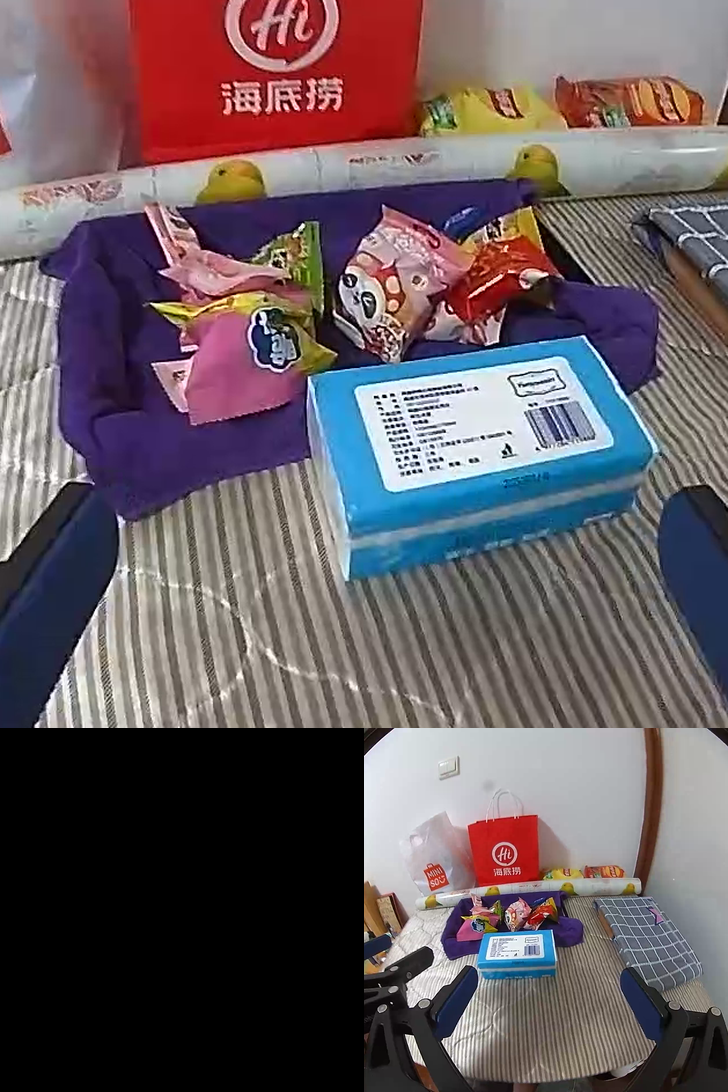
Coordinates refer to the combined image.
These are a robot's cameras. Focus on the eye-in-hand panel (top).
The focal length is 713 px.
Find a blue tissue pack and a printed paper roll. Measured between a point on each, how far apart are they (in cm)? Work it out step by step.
Blue tissue pack: pixel (471, 452), depth ≈ 31.6 cm
Printed paper roll: pixel (310, 185), depth ≈ 52.6 cm
Difference in the image plane ≈ 18.1 cm
Depth difference = 52.6 - 31.6 = 21.0 cm
Distance = sqrt(difference in the image plane^2 + depth difference^2) = sqrt(18.1^2 + 21.0^2) = 27.7 cm
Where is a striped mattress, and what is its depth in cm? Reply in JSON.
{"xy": [286, 707], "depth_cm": 26.6}
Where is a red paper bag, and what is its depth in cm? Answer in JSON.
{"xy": [275, 0], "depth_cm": 48.8}
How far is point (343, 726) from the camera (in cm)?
26.2
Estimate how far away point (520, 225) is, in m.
0.47
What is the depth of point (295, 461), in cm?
37.7
